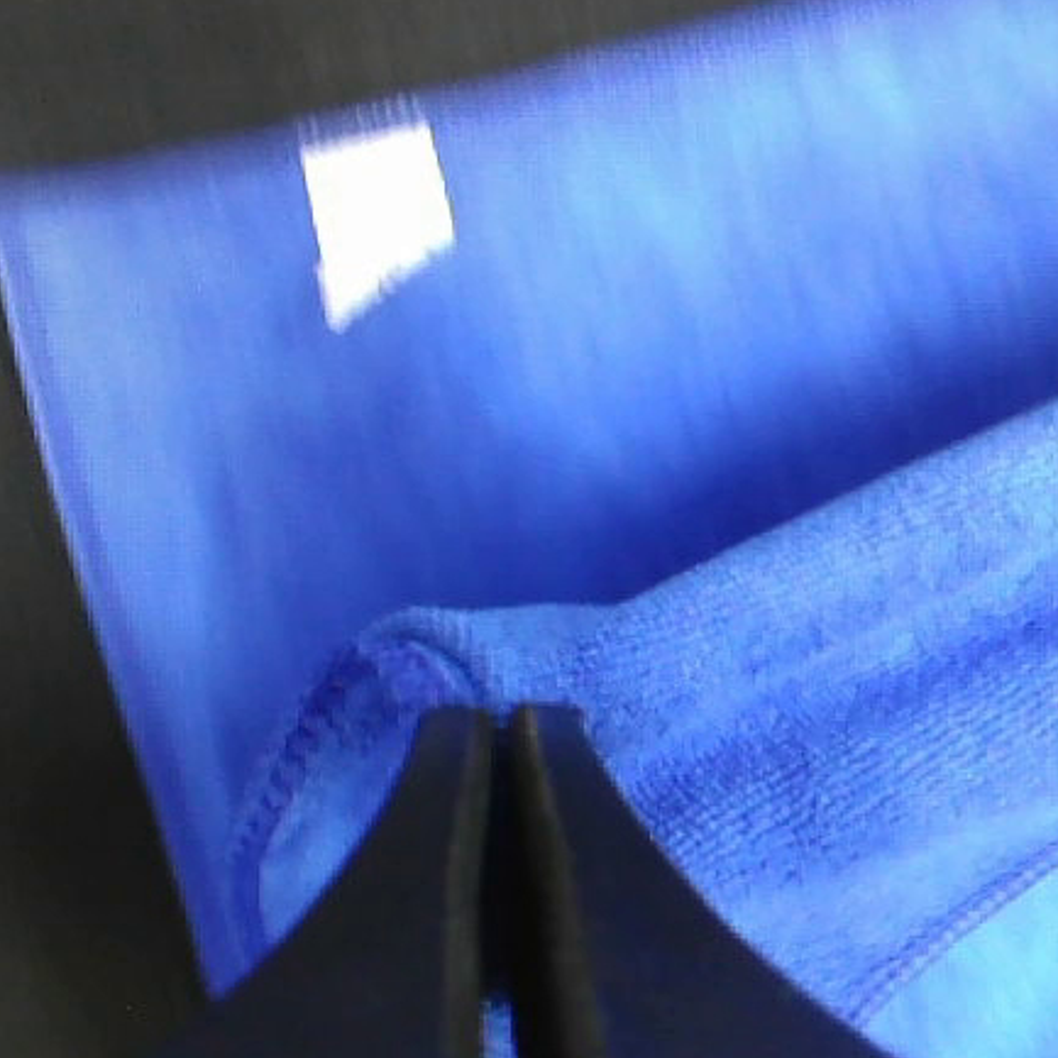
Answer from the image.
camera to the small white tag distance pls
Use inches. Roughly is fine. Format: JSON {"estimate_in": 9}
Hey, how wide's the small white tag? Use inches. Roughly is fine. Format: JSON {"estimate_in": 1}
